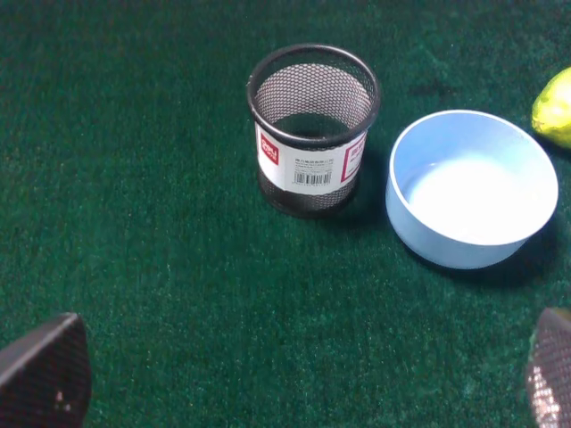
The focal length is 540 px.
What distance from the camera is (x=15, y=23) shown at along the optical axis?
0.53 m

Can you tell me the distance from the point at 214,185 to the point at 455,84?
24.0cm

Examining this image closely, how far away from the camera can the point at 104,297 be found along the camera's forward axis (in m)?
0.38

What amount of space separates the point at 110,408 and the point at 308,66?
267 mm

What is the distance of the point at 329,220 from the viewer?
0.42 meters

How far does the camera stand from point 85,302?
0.38 metres

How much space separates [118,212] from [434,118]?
248 millimetres

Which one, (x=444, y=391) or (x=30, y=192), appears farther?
(x=30, y=192)

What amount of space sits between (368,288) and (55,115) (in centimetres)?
30.1

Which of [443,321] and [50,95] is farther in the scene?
[50,95]

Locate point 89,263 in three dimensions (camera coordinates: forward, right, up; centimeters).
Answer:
(39.6, -14.1, -3.8)

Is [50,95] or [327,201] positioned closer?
[327,201]

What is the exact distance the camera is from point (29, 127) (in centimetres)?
46.1

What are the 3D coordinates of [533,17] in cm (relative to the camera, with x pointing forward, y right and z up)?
(54.6, 24.8, 19.4)

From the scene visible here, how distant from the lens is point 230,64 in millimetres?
505

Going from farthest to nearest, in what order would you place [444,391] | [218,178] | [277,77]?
[218,178] > [277,77] > [444,391]

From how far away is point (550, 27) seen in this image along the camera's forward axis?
1.770 feet

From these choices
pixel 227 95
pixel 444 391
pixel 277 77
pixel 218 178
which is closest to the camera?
pixel 444 391

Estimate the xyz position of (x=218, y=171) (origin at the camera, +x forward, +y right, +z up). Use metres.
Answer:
(0.441, -0.054, 0.033)

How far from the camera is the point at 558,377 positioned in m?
0.10

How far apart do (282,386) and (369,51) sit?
12.72 inches

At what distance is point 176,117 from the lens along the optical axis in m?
0.47

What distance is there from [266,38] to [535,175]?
276 millimetres
